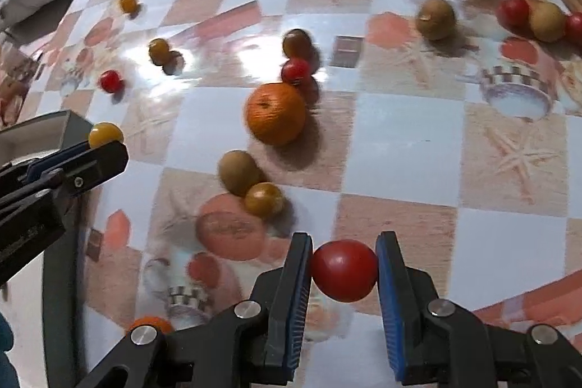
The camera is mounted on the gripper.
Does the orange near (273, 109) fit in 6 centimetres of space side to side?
yes

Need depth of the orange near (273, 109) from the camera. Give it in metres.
It's about 0.185 metres away.

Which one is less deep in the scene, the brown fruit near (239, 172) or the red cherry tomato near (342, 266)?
The red cherry tomato is closer.

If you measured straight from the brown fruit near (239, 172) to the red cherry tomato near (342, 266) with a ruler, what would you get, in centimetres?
Around 10.4 centimetres, point to point.

